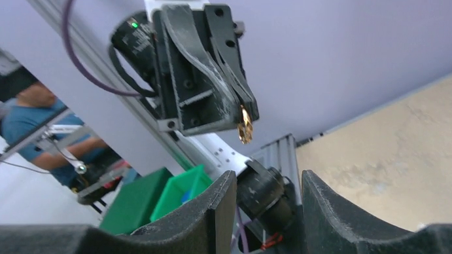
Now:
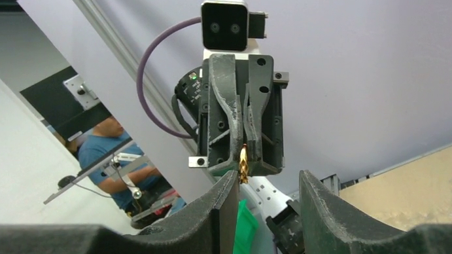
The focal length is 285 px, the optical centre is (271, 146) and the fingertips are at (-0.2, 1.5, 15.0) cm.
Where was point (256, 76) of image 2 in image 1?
[218, 29]
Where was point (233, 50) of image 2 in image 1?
out of view
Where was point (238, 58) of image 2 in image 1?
[193, 9]
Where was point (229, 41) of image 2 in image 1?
out of view
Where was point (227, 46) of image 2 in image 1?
out of view
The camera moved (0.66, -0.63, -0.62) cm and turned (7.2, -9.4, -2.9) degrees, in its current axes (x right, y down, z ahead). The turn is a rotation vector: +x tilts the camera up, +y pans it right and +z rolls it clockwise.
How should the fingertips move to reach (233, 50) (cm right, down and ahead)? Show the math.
Match in image 1: out of view, so can't triangulate
Estimated depth ~ 26.7 cm
Right of the camera = (x - centre x) * depth / focal length = (233 - 271) * 26.7 / 285 = -3.6 cm
Down from the camera = (y - centre y) * depth / focal length = (50 - 146) * 26.7 / 285 = -9.0 cm
Offset = (right, down, depth) - fingertips = (-3.6, -9.0, 26.7) - (-0.2, 1.5, 15.0) = (-3.4, -10.5, 11.7) cm
If I closed now, would that point be between the fingertips? no
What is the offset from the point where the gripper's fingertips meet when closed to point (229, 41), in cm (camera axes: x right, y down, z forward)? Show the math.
Match in image 1: out of view, so can't triangulate
Estimated depth ~ 26.3 cm
Right of the camera = (x - centre x) * depth / focal length = (229 - 271) * 26.3 / 285 = -3.9 cm
Down from the camera = (y - centre y) * depth / focal length = (41 - 146) * 26.3 / 285 = -9.7 cm
Offset = (right, down, depth) - fingertips = (-3.9, -9.7, 26.3) - (-0.2, 1.5, 15.0) = (-3.7, -11.2, 11.3) cm
If I closed now, would that point be between the fingertips? no
